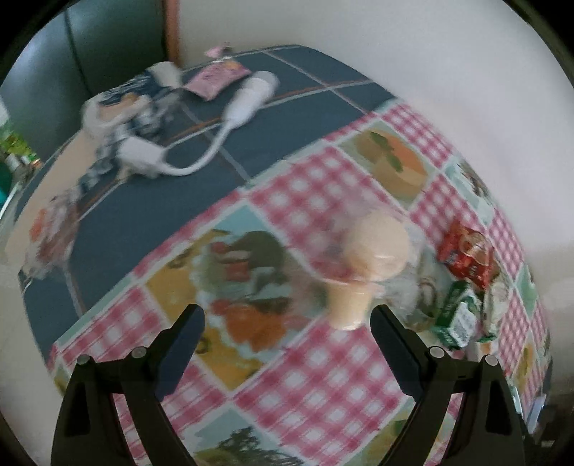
Operator: When you look at this photo, can you tell me which of the two, the spot at pixel (205,353) or the spot at pixel (246,265), is positioned farther away from the camera that took it?
Robot: the spot at pixel (246,265)
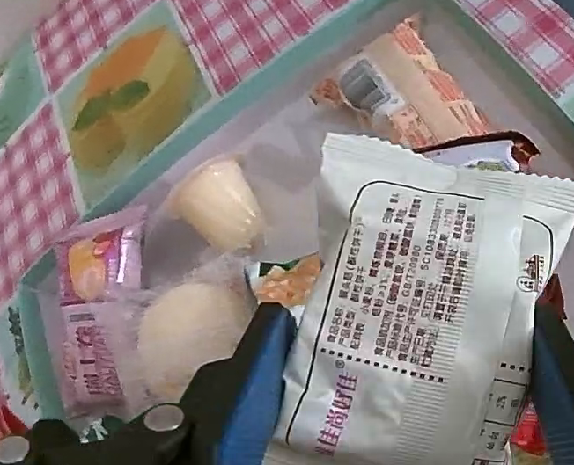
Operator: When you look at this photo, can you tell me which of the two, the spot at pixel (468,331) or the spot at pixel (131,248), is positioned farther away from the camera that took it?
Robot: the spot at pixel (131,248)
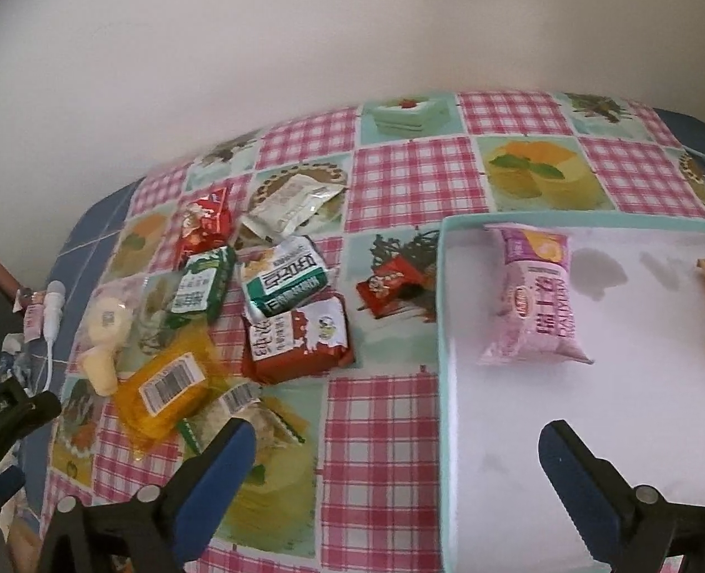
Operator: When you look at this photo, can you tell me which of the two, the spot at pixel (264,152) or the spot at pixel (601,143), is positioned farther away from the camera that took it?
Robot: the spot at pixel (264,152)
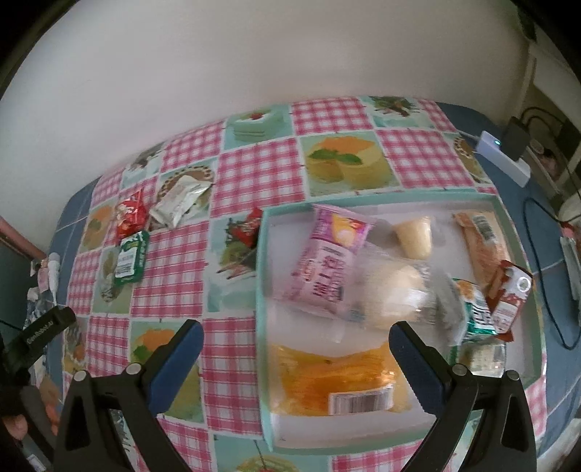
Operator: When you look at this photo, can you tell me which of the two, the spot at pixel (220,271) or the spot at pixel (283,162), is positioned farther away from the camera that took it?
Robot: the spot at pixel (283,162)
